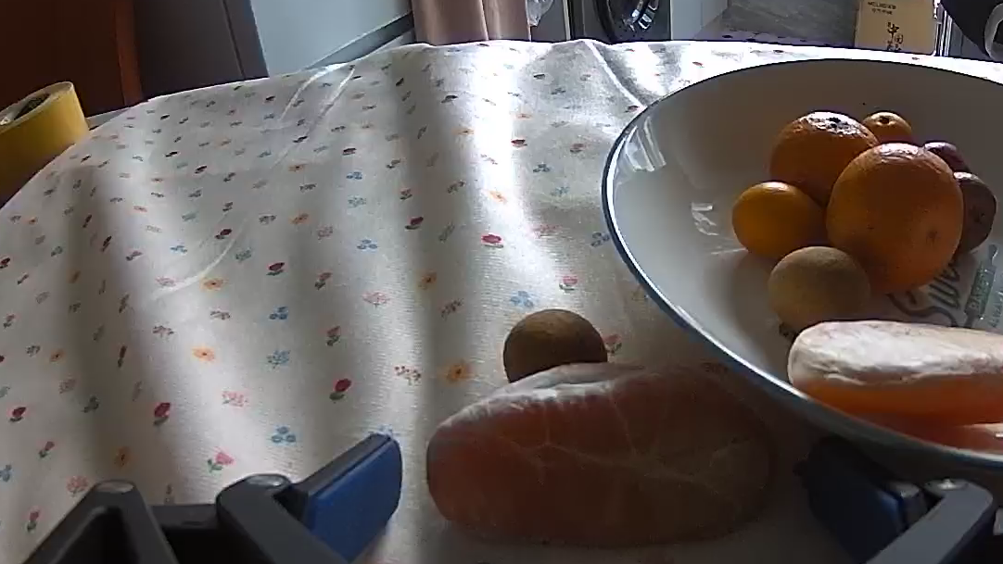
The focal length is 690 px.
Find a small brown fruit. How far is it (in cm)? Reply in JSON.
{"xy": [552, 345], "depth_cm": 16.3}
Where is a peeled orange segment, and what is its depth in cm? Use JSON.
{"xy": [602, 463], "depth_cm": 13.7}
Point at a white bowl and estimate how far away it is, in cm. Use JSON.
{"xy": [653, 181], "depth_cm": 20.4}
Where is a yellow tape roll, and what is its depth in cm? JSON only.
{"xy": [31, 134], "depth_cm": 30.4}
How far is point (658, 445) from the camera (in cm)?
13.7
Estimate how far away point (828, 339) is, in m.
0.125
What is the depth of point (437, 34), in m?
1.090
